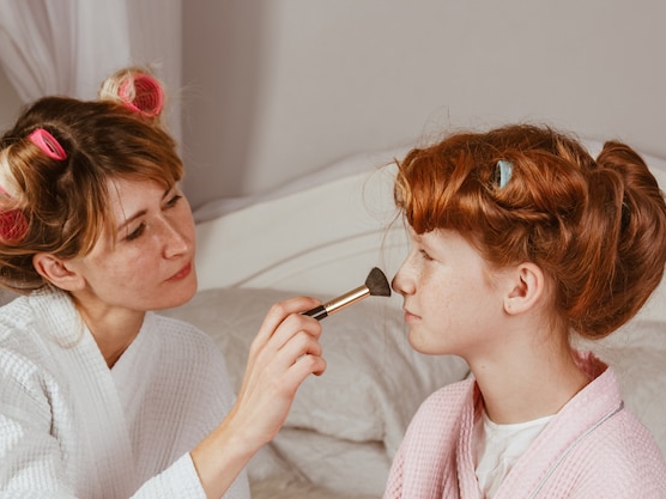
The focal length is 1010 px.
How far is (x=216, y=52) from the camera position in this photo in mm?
2428

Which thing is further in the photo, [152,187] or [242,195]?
[242,195]

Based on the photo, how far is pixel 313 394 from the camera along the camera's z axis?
203 centimetres

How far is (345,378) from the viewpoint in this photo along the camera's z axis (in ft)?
6.62

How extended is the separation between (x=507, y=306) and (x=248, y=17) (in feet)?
4.74

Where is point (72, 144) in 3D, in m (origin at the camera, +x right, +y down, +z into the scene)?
(-0.35, -0.14, 1.37)

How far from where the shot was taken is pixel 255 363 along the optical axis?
3.94ft

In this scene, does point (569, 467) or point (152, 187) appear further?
point (152, 187)

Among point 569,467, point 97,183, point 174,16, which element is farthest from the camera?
point 174,16

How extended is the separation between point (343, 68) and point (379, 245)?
422 millimetres

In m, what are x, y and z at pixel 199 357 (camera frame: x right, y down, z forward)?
(-0.22, 0.17, 1.64)

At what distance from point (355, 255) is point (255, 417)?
1159mm

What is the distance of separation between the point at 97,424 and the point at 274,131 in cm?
114

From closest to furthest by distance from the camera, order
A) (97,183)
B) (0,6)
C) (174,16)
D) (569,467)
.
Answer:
(569,467) → (97,183) → (0,6) → (174,16)

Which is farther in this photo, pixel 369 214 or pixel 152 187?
pixel 369 214

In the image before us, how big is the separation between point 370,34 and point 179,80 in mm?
449

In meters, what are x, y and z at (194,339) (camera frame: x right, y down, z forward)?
(-0.23, 0.15, 1.65)

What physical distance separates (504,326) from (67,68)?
1.19m

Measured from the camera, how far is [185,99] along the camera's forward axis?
2.44 m

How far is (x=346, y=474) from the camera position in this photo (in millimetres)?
1977

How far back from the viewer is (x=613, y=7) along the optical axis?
2.15 m

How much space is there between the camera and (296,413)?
2041 millimetres

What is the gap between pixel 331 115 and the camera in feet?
7.84
